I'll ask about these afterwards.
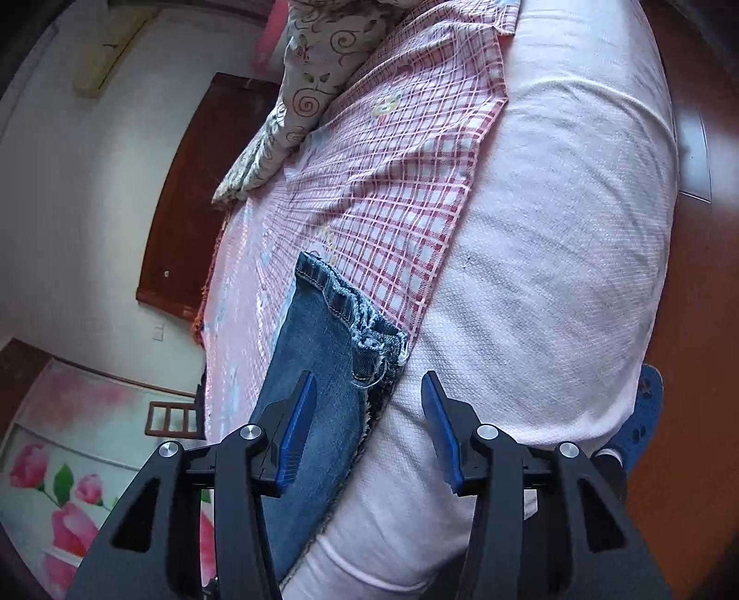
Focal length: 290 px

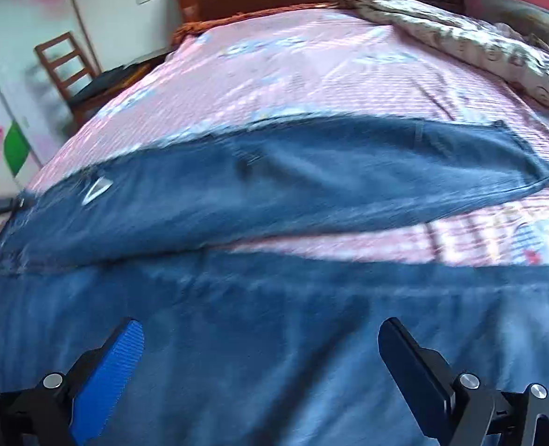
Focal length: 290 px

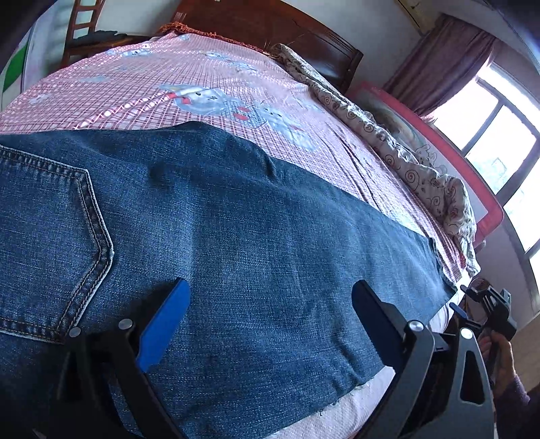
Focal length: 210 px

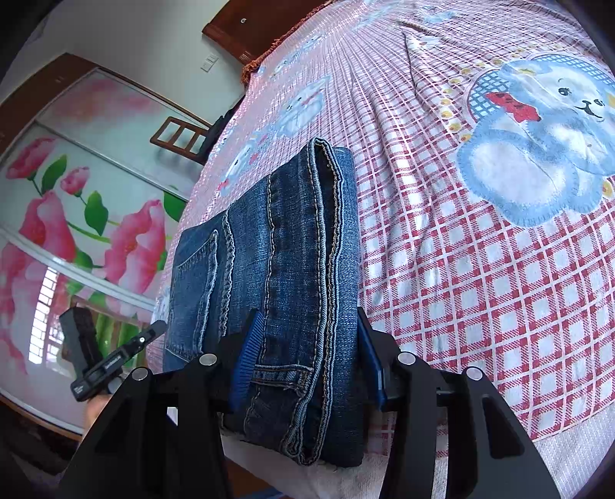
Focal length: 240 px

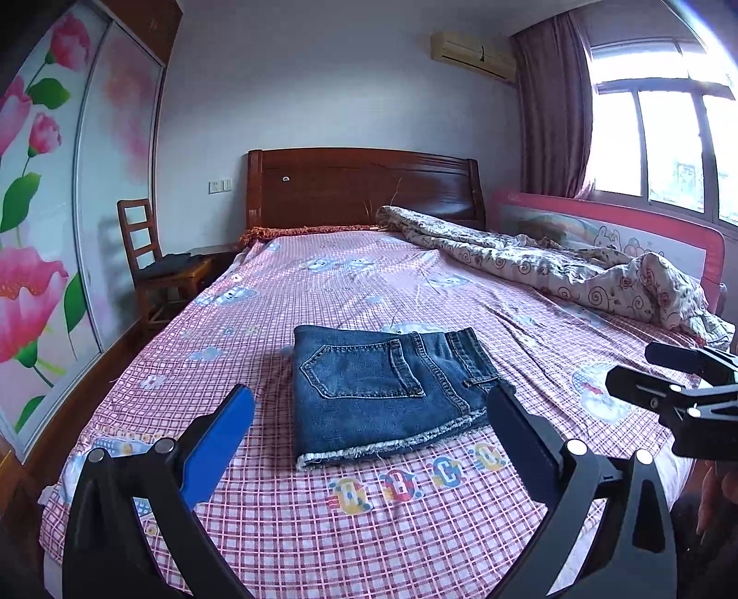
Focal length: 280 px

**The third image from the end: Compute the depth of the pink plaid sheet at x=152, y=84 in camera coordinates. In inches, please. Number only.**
9.4

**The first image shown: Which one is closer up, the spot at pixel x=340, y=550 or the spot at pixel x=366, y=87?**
spot at pixel x=340, y=550

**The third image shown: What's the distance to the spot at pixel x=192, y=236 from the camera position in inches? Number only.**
4.9

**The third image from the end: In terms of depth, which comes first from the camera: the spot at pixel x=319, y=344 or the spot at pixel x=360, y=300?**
spot at pixel x=360, y=300

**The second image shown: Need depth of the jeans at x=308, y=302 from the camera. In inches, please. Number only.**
6.6

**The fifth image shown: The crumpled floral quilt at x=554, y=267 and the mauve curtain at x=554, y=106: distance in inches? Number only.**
80.4

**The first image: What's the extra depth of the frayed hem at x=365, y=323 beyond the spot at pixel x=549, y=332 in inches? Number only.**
2.1

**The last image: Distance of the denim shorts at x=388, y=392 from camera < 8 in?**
No

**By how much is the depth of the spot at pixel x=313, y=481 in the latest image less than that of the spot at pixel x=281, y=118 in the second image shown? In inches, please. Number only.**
4.5

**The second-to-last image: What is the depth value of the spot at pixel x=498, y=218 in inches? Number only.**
3.1

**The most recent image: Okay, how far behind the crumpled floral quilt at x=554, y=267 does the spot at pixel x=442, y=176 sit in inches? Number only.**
48.3

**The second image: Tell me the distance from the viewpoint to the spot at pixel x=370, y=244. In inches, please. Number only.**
7.7

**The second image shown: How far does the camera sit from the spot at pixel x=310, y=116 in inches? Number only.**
12.6

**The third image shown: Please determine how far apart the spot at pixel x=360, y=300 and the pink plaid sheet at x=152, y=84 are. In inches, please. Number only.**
15.3

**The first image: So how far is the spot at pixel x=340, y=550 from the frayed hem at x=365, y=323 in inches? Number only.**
6.8

